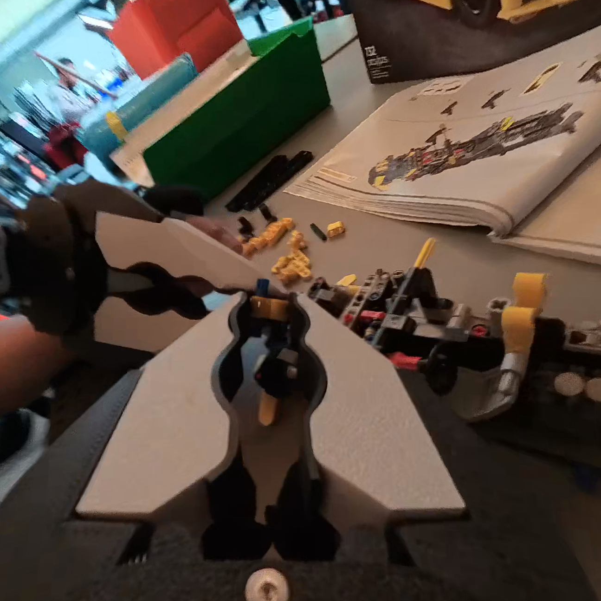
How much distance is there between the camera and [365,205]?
1.131ft

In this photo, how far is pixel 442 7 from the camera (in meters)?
0.41

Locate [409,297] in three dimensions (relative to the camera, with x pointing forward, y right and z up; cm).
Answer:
(19.0, 5.2, -0.1)

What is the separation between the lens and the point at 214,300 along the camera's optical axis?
363 mm

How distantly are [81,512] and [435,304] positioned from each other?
0.652 feet

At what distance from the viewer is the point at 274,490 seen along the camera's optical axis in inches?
7.46

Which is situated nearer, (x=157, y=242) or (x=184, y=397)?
(x=184, y=397)

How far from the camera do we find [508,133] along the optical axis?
11.68 inches

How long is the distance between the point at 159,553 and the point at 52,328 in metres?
0.18

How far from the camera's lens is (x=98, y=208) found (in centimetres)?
17.8

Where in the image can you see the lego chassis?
(431, 320)

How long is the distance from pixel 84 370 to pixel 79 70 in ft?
17.31

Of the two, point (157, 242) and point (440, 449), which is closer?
point (440, 449)

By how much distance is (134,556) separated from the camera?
2.13 inches

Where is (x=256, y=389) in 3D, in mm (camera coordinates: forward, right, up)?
(246, -31, -63)

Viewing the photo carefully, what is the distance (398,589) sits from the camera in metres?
0.05

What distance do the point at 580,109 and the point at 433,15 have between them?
0.779ft
